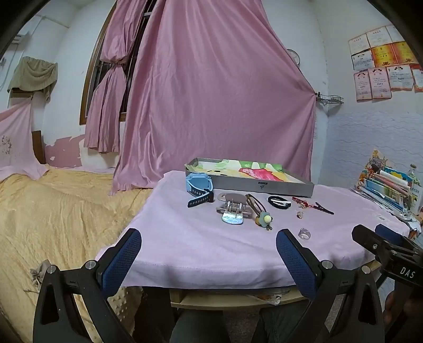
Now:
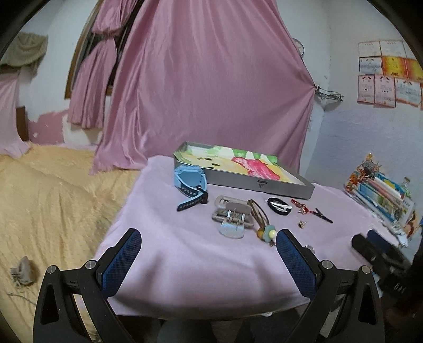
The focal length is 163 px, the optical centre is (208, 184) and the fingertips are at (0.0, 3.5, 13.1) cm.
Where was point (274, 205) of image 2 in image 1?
[274, 202]
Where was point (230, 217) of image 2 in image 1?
[229, 207]
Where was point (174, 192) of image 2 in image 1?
[186, 195]
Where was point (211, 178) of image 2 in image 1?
[218, 183]
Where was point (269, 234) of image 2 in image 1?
[265, 219]
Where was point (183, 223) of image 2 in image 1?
[192, 214]
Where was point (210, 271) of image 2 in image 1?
[212, 245]
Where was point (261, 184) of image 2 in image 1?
[262, 185]
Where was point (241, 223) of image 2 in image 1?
[239, 211]
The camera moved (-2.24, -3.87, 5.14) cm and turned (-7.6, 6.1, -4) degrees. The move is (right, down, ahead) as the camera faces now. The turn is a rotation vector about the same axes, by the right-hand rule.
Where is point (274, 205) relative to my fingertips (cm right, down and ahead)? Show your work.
Match in image 1: (274, 202)
Lens distortion: small
Without the rotation = (274, 202) rotated by (7.6, -6.1, 4) degrees = (254, 184)
Shift in y = 184 − 205 = -21 px
Pixels from centre = 184 − 184 = 0 px
Depth = (focal length × move down − pixels from centre × move ahead) ÷ shift = (163 × (-3.87) − 0 × 5.14) ÷ (-21) = (-630.81 − 0) ÷ (-21) = -630.81 ÷ (-21) = 30.0 cm
Right of the camera ≈ 12.8 cm
Down from the camera ≈ 4.2 cm
From the fingertips = (right, down, depth) − fingertips = (12.8, 4.2, 30.0) − (0.0, 3.5, 13.1) = (12.8, 0.7, 16.9) cm
Between the fingers? no
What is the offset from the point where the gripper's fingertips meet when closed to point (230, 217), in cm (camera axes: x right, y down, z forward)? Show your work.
Match in image 1: (229, 207)
Lens distortion: small
Without the rotation = (229, 207) rotated by (7.6, -6.1, 4) degrees = (211, 186)
Shift in y = 186 − 217 = -31 px
Pixels from centre = 186 − 184 = 2 px
Depth = (focal length × move down − pixels from centre × move ahead) ÷ shift = (163 × (-3.87) − 2 × 5.14) ÷ (-31) = (-630.81 − 10.28) ÷ (-31) = -641.09 ÷ (-31) = 20.7 cm
Right of the camera = (x − centre x) × depth ÷ focal length = (230 − 208) × 20.7 ÷ 163 = 2.8 cm
Down from the camera = (y − centre y) × depth ÷ focal length = (217 − 184) × 20.7 ÷ 163 = 4.2 cm
From the fingertips = (right, down, depth) − fingertips = (2.8, 4.2, 20.7) − (0.0, 3.5, 13.1) = (2.8, 0.7, 7.6) cm
Between the fingers? no
